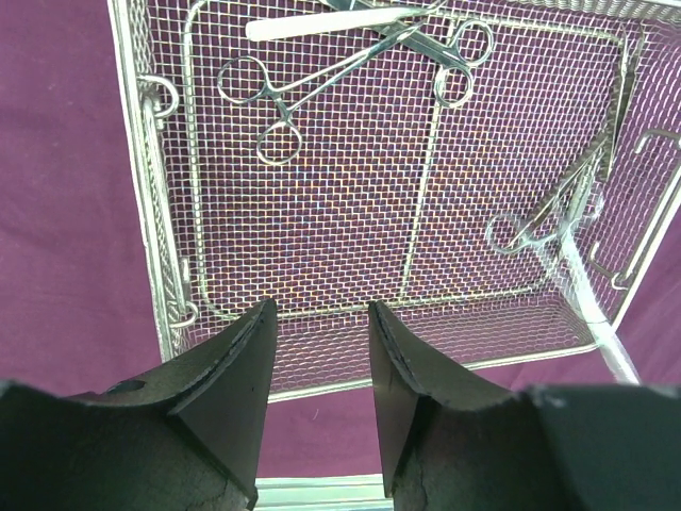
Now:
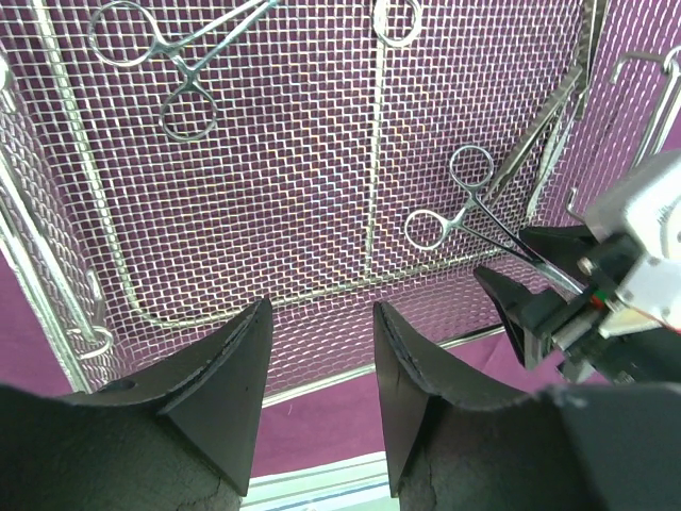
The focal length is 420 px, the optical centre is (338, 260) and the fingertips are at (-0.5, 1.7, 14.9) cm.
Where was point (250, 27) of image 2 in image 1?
[337, 81]
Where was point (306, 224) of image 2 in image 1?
[357, 244]
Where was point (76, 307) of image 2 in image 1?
[178, 282]
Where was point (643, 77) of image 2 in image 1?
[661, 151]
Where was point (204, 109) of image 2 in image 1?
[291, 140]
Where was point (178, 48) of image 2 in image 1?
[280, 92]
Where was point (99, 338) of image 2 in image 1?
[188, 311]
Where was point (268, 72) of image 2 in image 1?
[345, 117]
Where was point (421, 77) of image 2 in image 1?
[468, 132]
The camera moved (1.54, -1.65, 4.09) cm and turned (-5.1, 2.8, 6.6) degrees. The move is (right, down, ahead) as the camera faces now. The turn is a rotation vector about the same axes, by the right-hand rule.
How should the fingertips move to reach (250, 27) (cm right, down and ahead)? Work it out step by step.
In image 1: (337, 81)
Lens distortion: small
Without the rotation = (337, 81) rotated by (5.1, -2.8, -6.6) degrees = (292, 37)
Shift in x = 292 − 250 = 42 px
Pixels from centre = 292 − 338 = -46 px
Depth = (focal length × move right − pixels from centre × move ahead) / shift = (420 × 1.54 − (-46) × 4.09) / 42 = (646.8 − (-188.14)) / 42 = 834.94 / 42 = 19.9 cm
Right of the camera ≈ -4.2 cm
Down from the camera ≈ -11.2 cm
Offset = (right, down, depth) − fingertips = (-4.2, -11.2, 19.9) − (-0.5, 1.7, 14.9) = (-3.7, -12.9, 5.0) cm
Would closing now pinch that exact spot? no
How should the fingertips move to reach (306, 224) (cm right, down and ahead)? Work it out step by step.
In image 1: (357, 244)
Lens distortion: small
Without the rotation = (357, 244) rotated by (5.1, -2.8, -6.6) degrees = (332, 206)
Shift in x = 332 − 306 = 26 px
Pixels from centre = 332 − 338 = -6 px
Depth = (focal length × move right − pixels from centre × move ahead) / shift = (420 × 1.54 − (-6) × 4.09) / 26 = (646.8 − (-24.54)) / 26 = 671.34 / 26 = 25.8 cm
Right of the camera = (x − centre x) × depth / focal length = (306 − 338) × 25.8 / 420 = -2.0 cm
Down from the camera = (y − centre y) × depth / focal length = (224 − 260) × 25.8 / 420 = -2.2 cm
Offset = (right, down, depth) − fingertips = (-2.0, -2.2, 25.8) − (-0.5, 1.7, 14.9) = (-1.5, -3.9, 10.9) cm
Would closing now pinch that exact spot? no
